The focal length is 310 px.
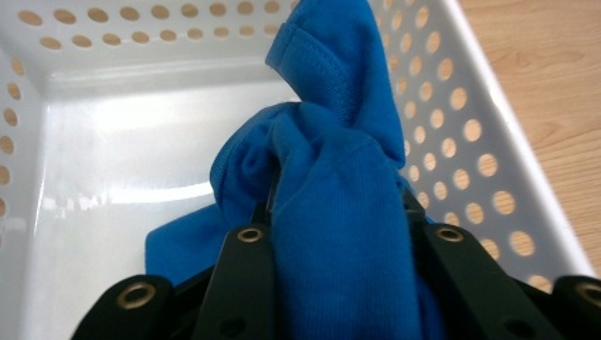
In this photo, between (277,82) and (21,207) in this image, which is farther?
(277,82)

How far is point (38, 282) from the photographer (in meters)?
0.14

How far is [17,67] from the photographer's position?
157mm

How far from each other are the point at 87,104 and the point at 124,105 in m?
0.02

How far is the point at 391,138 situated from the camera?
0.09 m

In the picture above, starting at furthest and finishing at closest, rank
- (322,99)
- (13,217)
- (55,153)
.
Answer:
1. (55,153)
2. (13,217)
3. (322,99)

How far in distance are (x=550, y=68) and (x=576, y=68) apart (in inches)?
0.90

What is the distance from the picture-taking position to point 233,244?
7.3 centimetres

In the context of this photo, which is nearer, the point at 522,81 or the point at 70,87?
the point at 70,87

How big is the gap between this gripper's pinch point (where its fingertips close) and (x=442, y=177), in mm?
64

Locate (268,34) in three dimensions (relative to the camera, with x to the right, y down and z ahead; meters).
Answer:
(-0.020, -0.083, 0.188)

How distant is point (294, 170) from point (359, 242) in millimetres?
27

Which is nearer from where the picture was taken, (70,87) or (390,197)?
(390,197)

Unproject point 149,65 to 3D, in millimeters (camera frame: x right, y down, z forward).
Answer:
(-93, -64, 187)

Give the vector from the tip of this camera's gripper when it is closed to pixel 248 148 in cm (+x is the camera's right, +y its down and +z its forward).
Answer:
(-2.9, -1.6, 0.1)

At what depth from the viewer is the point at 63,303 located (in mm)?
142

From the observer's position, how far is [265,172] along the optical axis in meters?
0.11

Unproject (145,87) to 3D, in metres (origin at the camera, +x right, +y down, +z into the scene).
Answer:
(-0.095, -0.051, 0.186)

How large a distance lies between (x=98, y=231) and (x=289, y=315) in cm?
13.7

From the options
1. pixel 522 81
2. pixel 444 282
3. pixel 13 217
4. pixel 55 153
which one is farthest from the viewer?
pixel 522 81

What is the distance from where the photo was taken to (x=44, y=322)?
0.14 metres

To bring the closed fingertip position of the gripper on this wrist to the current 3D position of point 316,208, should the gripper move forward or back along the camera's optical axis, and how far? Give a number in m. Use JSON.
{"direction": "back", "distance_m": 0.041}

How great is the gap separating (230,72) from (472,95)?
0.14 metres

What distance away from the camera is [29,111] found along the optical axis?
16.0 centimetres

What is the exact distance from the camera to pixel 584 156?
211mm

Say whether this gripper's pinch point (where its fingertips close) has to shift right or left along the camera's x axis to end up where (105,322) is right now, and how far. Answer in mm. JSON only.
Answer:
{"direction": "left", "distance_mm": 44}

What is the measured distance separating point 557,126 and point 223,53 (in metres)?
0.24
